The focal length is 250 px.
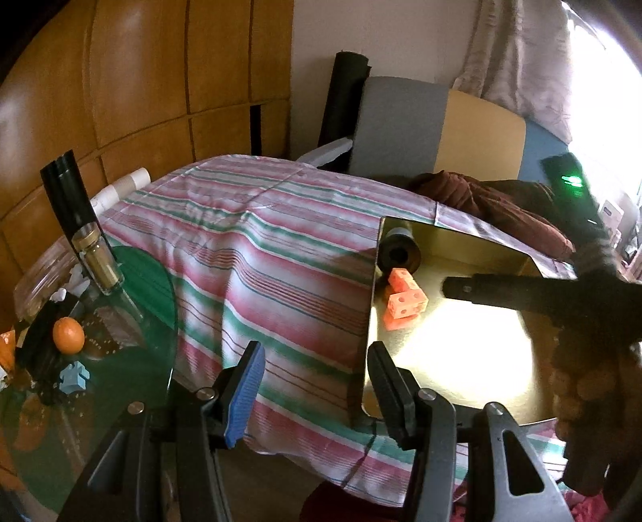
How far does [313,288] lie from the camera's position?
30.5cm

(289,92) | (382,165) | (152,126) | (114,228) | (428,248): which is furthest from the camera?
(289,92)

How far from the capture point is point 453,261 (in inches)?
13.72

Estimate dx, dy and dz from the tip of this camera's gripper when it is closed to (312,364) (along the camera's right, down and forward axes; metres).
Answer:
(-0.003, 0.046, 0.098)

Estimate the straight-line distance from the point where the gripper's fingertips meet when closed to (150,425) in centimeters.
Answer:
9.2

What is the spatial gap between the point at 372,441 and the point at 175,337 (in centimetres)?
22.8

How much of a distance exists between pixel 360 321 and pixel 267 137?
1276mm

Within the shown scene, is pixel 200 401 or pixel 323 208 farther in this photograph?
pixel 323 208

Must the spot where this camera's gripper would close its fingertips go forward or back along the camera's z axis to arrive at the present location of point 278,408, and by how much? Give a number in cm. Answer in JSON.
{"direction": "forward", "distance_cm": 6.6}

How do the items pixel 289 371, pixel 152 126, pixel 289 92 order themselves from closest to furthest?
pixel 289 371
pixel 152 126
pixel 289 92

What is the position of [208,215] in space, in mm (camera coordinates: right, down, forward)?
(-203, -124, 428)

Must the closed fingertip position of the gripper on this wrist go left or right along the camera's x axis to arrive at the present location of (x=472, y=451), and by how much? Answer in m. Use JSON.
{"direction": "right", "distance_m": 0.053}

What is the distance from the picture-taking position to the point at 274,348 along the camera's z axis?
9.36 inches

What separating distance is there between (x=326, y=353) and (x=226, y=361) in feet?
0.33

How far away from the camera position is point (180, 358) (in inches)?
8.84

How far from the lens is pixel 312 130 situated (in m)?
1.31

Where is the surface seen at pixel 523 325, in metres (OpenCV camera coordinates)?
(0.306, 0.065, 0.263)

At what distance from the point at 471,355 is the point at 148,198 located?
28.69 inches

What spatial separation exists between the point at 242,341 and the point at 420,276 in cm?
24.8

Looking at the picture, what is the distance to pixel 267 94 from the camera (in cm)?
101.6

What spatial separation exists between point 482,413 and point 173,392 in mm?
251

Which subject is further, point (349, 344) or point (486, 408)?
point (349, 344)

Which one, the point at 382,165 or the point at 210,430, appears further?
the point at 382,165

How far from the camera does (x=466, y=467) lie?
0.15 metres

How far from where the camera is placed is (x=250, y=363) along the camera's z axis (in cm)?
9.6

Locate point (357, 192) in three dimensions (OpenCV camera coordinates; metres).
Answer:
(0.092, -0.193, 0.513)

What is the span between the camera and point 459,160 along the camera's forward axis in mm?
818
